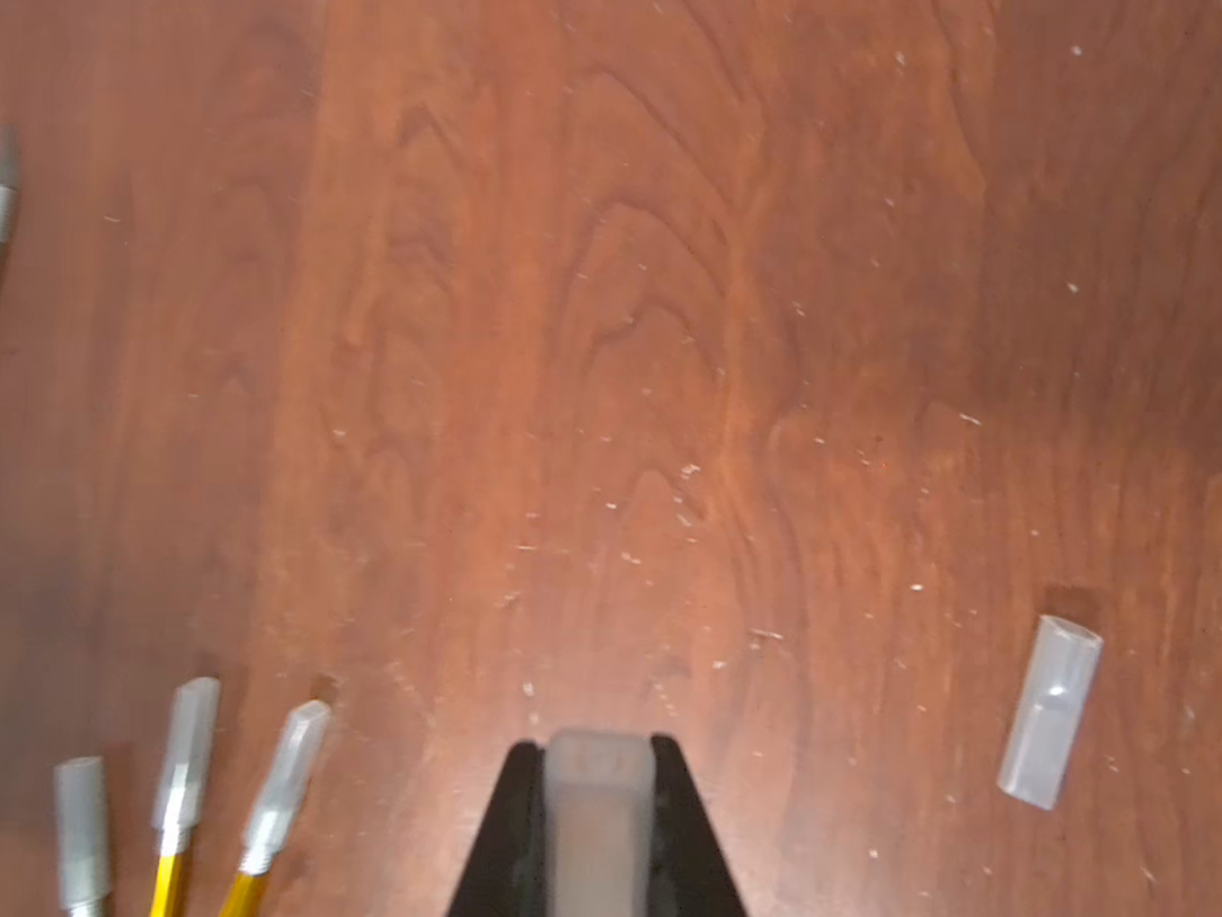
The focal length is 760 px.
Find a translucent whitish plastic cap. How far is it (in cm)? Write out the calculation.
Position in the image: (1066, 645)
Edge pixels: (1023, 799), (1073, 622)
Size in pixels = √((1073 − 1023)² + (799 − 622)²) = 184 px
Actual size ≈ 4.3 cm
Distance from the camera = focal length × actual size ÷ size in pixels = 760 × 4.3 ÷ 184 = 17.8 cm
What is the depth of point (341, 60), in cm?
26.0
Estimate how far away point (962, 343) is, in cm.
20.1
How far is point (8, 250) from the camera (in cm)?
28.9
